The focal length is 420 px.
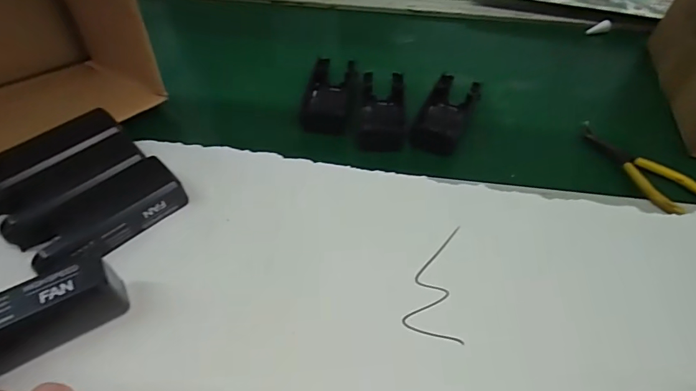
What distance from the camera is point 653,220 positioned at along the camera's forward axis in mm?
321

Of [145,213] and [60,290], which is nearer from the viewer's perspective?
[60,290]

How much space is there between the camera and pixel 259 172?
0.347m

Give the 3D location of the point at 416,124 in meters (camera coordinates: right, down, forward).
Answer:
(0.066, -0.068, 0.402)

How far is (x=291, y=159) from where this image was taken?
351 millimetres

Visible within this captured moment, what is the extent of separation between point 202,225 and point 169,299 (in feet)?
0.194

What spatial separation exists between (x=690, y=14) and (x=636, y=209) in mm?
267

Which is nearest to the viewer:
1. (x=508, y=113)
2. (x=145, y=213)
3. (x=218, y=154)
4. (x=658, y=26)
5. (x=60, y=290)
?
(x=60, y=290)

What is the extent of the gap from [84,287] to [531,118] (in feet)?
1.375

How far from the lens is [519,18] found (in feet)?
1.846

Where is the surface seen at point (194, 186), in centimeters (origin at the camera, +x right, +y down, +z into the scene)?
(-12.4, -0.7, 33.7)

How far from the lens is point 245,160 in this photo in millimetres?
354

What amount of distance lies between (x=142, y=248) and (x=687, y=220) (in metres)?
0.408

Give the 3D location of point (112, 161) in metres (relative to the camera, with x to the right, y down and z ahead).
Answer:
(-0.185, -0.027, 0.329)

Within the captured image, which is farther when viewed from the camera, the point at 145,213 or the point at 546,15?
the point at 546,15

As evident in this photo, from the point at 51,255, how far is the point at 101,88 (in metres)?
0.207

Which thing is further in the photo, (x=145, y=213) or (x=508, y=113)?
(x=508, y=113)

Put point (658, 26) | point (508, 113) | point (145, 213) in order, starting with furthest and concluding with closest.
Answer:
point (658, 26) → point (508, 113) → point (145, 213)

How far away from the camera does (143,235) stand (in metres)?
0.309

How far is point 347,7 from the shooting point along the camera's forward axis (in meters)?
0.577

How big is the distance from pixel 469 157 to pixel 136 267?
295 millimetres

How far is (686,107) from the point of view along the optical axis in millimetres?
415

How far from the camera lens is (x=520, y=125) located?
1.399 ft
